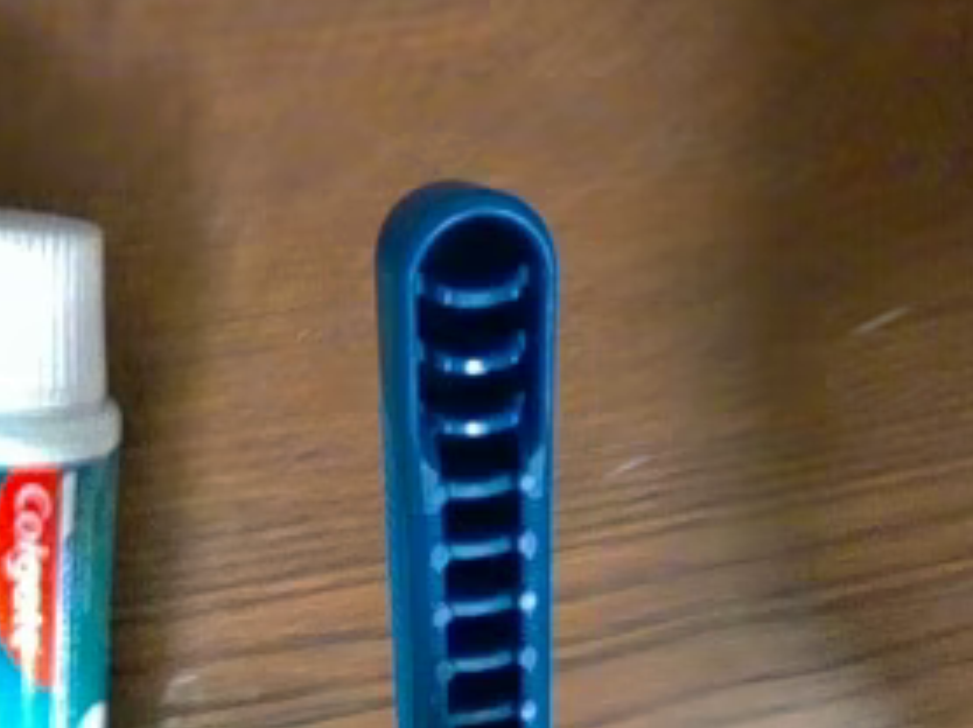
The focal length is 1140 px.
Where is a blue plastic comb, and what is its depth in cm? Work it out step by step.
Location: (470, 267)
Edges: (397, 647), (547, 647)
Size in pixels = 547 - 397 = 150 px
True size ≈ 1.1 cm
Depth = focal length · true size / size in pixels = 1140 · 1.1 / 150 = 8.4 cm
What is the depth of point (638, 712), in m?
0.155
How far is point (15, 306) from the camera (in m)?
0.114
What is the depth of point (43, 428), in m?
0.118
